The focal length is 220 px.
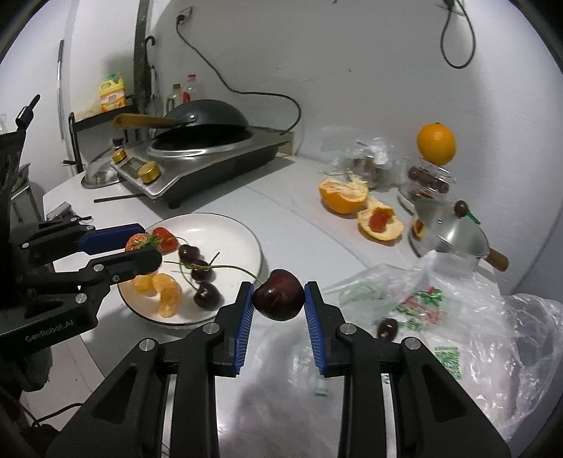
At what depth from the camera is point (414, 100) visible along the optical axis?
40.9 centimetres

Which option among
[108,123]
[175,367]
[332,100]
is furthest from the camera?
[108,123]

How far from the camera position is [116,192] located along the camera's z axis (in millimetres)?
433

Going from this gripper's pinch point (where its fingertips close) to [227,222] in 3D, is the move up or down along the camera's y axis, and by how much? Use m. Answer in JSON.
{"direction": "up", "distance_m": 0.048}

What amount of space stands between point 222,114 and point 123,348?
56.0 cm

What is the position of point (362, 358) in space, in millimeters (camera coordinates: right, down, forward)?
(29, 44, 61)

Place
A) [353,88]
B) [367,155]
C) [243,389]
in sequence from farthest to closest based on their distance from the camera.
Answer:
1. [353,88]
2. [367,155]
3. [243,389]

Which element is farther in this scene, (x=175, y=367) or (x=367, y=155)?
(x=367, y=155)

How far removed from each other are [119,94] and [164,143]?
0.747 meters

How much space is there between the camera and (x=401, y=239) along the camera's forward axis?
35.2 cm

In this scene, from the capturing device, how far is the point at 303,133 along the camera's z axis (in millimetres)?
627

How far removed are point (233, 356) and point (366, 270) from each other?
170 mm

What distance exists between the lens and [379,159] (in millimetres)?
436

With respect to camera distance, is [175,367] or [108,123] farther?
[108,123]

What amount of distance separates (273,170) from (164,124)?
0.300 metres

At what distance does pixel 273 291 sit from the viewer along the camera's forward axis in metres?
0.110

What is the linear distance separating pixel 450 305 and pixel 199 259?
31.1 cm

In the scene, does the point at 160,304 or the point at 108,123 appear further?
the point at 108,123

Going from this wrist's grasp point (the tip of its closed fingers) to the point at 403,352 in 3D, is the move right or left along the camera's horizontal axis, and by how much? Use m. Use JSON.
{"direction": "right", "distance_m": 0.045}

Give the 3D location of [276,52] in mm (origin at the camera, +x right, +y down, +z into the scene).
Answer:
(-5, -561, 513)

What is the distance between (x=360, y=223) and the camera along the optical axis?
0.345m

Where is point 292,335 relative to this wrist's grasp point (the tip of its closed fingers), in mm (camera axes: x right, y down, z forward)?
(14, 72, 76)

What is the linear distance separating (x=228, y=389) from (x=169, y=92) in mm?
1138

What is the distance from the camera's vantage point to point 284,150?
67.7 cm

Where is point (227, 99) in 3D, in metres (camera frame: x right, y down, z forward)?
(-0.190, -0.483, 0.682)

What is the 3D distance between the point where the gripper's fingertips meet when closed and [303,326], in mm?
110

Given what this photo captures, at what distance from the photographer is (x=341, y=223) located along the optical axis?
38.0 cm
